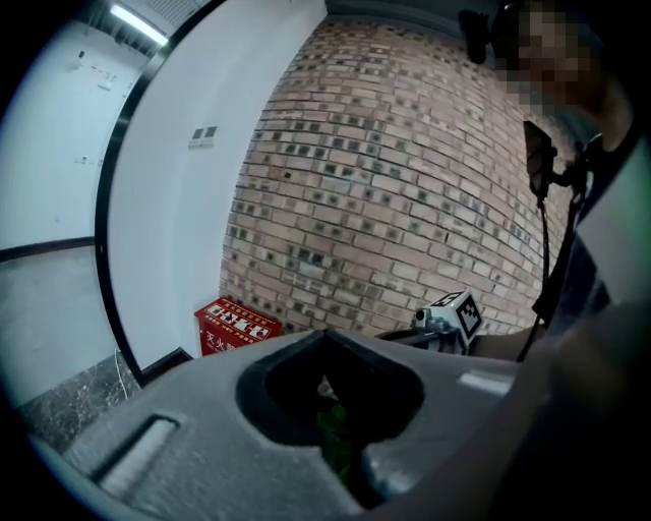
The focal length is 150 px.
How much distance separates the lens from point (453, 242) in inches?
20.65

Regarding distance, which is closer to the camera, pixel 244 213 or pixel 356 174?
pixel 356 174

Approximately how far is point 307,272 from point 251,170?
21.54 inches

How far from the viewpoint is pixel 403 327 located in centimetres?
60.4

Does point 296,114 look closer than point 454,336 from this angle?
No

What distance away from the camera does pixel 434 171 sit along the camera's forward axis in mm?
500

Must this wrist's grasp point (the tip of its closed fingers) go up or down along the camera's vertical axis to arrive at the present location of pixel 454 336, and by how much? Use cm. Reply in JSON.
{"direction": "down", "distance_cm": 5.5}

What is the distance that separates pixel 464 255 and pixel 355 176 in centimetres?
56.4

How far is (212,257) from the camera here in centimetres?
65.8

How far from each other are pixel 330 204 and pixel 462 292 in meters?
0.52

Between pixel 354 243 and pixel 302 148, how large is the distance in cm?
46.8

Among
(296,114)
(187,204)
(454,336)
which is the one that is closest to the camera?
(454,336)

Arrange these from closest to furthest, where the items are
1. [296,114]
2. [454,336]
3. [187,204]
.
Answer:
[454,336] < [187,204] < [296,114]

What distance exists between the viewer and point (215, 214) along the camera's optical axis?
23.66 inches

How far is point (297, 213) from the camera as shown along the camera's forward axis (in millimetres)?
619

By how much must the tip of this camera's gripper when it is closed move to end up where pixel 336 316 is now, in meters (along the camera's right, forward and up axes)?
(0.037, 0.540, -0.216)

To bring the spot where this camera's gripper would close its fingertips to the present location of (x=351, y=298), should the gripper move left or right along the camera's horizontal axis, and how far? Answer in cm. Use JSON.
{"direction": "right", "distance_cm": 9.9}

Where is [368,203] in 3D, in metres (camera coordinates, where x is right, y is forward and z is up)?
(0.165, 0.566, 0.206)

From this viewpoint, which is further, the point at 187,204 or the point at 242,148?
the point at 242,148

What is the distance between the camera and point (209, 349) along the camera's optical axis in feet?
1.90

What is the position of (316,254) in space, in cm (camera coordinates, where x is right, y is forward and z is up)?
(-3.8, 62.8, 0.5)

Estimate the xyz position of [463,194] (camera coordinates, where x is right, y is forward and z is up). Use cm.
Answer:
(57.1, 48.9, 25.5)

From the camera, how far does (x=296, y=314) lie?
684 millimetres

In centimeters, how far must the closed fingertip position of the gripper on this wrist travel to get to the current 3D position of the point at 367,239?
51.3

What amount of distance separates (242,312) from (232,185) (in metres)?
0.61

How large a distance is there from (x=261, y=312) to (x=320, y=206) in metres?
0.59

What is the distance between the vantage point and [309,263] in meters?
0.64
